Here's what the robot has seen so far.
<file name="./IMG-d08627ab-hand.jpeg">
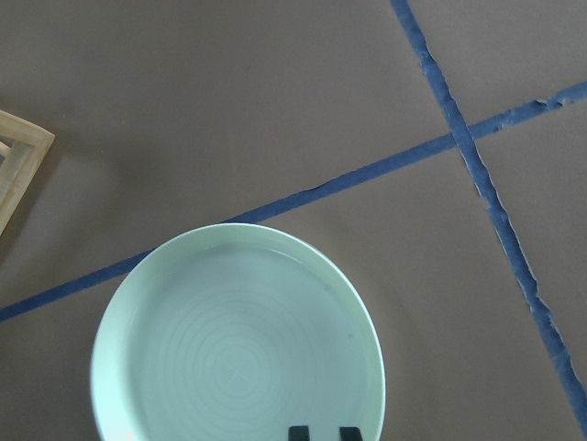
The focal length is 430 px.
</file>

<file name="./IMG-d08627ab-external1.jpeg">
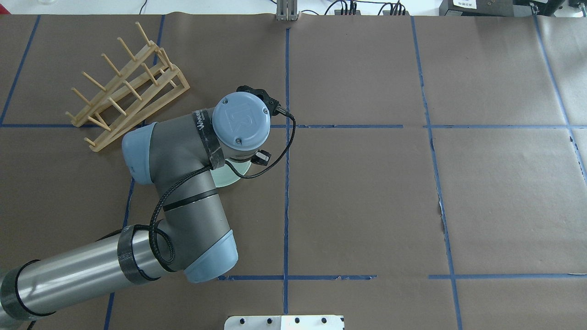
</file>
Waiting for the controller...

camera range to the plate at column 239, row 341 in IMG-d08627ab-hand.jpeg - 27.8 cm
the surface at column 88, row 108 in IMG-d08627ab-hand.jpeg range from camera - 34.3 cm
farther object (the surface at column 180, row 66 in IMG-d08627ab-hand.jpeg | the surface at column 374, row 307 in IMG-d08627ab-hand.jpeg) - The surface at column 180, row 66 in IMG-d08627ab-hand.jpeg
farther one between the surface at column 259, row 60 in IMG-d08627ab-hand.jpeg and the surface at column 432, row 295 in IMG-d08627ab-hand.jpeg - The surface at column 259, row 60 in IMG-d08627ab-hand.jpeg
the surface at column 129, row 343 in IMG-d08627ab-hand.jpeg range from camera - 28.7 cm
